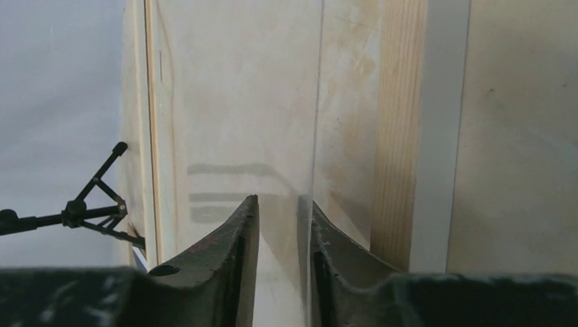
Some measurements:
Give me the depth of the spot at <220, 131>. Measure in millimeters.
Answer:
246 mm from the camera.
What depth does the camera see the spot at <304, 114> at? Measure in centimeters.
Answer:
That's 16.3 cm.
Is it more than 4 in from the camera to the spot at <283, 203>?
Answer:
Yep
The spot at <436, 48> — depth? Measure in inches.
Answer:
About 4.1 in from the camera.
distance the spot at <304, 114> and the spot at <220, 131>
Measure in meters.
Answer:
They're about 0.100 m apart.
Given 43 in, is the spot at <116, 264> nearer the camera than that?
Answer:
Yep
